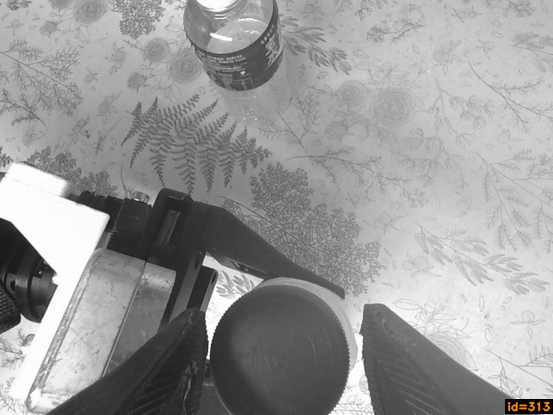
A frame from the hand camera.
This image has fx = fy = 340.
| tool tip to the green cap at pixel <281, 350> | 0.7 cm. |
